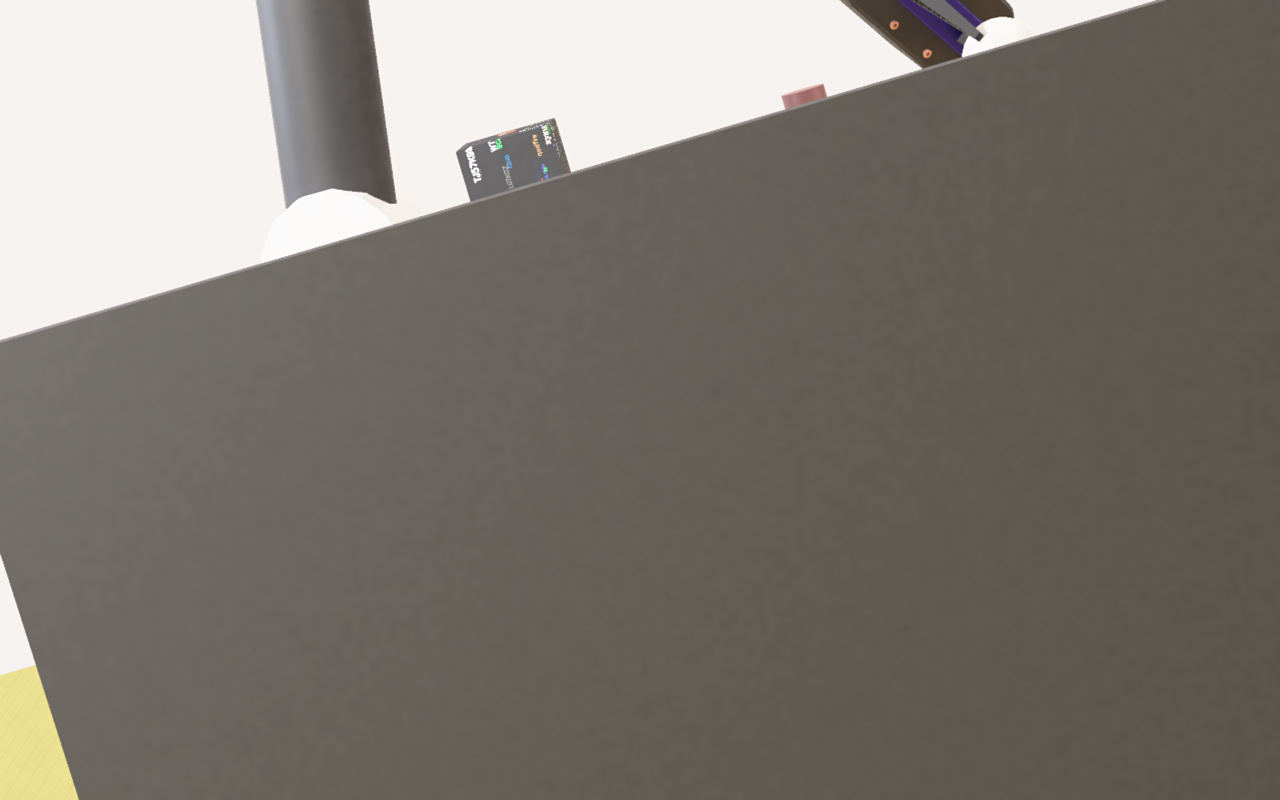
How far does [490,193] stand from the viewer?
7.659 ft

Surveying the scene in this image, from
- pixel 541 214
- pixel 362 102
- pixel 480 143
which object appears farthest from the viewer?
pixel 480 143

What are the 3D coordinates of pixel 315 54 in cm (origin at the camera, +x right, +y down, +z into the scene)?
(-17.4, -18.6, 192.4)

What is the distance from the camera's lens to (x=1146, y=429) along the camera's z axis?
63.89 inches

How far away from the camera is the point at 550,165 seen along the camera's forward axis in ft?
7.646

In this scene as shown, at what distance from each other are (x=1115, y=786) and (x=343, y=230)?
1.778 feet

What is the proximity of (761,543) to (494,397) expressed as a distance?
0.138 meters

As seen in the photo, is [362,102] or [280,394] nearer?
[280,394]

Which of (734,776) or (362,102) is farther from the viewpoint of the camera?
(362,102)

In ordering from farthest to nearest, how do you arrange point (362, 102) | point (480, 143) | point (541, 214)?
point (480, 143) → point (362, 102) → point (541, 214)

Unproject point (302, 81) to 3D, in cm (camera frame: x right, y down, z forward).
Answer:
(-18.2, -17.1, 192.7)

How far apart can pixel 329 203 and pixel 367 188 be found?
1.07 inches

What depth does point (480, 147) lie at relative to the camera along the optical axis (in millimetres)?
2330

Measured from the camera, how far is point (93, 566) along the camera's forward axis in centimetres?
161.6

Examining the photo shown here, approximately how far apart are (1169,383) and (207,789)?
474 millimetres

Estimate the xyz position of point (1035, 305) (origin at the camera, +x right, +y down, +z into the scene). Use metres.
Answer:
(0.178, -0.043, 1.614)

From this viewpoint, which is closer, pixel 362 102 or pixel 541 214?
pixel 541 214

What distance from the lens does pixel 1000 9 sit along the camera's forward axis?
1986 mm

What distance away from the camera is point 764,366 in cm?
161.4

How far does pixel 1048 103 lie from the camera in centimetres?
160.3

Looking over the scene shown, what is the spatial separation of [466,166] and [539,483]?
0.743m

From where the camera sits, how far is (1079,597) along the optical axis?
5.353ft

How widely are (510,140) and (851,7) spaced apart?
43.0 cm
